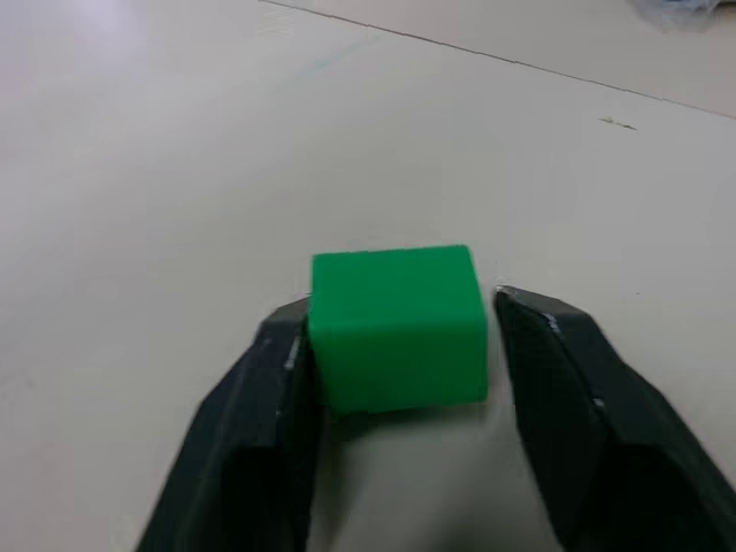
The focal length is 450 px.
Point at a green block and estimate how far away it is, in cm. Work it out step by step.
Position in the image: (397, 326)
Edges: (310, 336), (486, 324)
Size in the image = √((486 - 310)² + (336 - 324)²) = 176 px
Real size ≈ 3.0 cm
Distance = focal length · real size / size in the image = 450 · 3.0 / 176 = 7.7 cm
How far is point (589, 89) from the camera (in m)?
0.16
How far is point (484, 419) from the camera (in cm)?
9.0
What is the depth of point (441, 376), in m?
0.08
